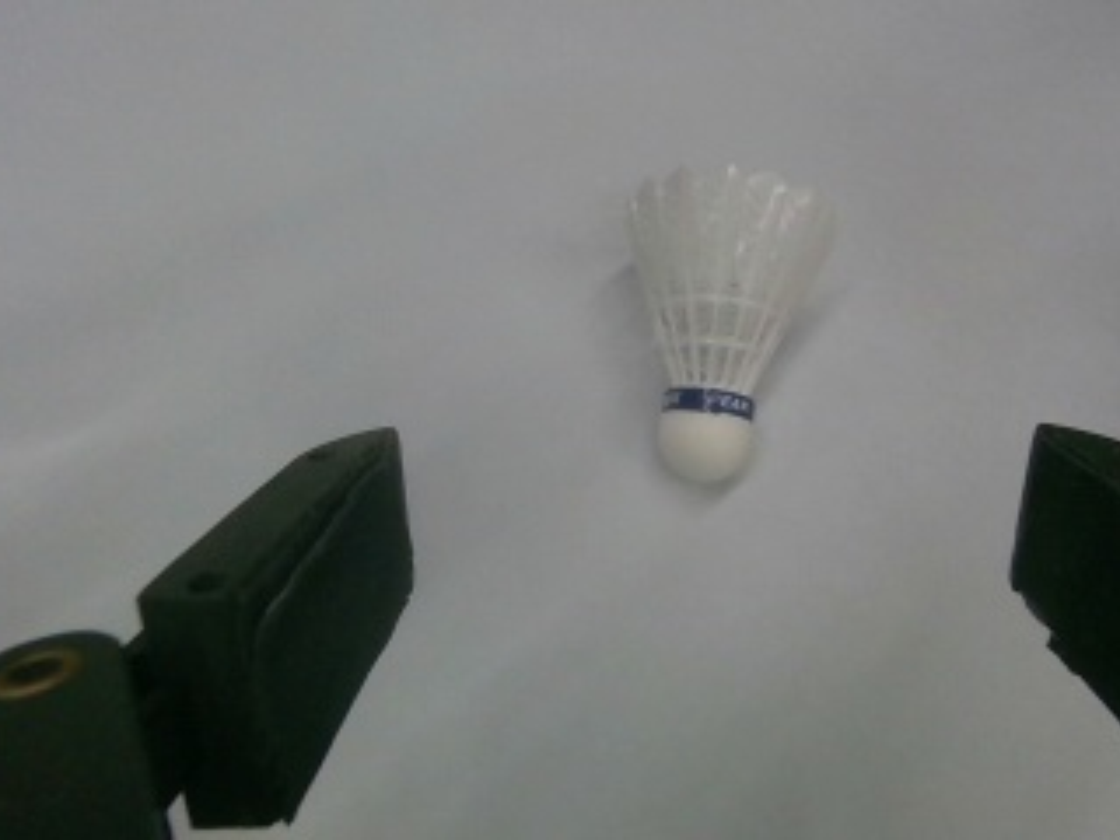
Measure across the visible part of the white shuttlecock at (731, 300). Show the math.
Real span ≈ 8.1 cm
Edge pixels: (731, 169), (731, 477)
Span in the image = 477 - 169 = 308 px
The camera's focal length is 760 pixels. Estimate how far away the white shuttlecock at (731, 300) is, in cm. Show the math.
Depth = focal length · real span / span in the image = 760 · 8.1 / 308 = 20.0 cm
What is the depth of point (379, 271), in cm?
22.7
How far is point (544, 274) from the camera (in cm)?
23.9
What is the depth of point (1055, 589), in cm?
8.7
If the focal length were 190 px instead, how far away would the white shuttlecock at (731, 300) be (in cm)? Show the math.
Depth = focal length · real span / span in the image = 190 · 8.1 / 308 = 5.0 cm
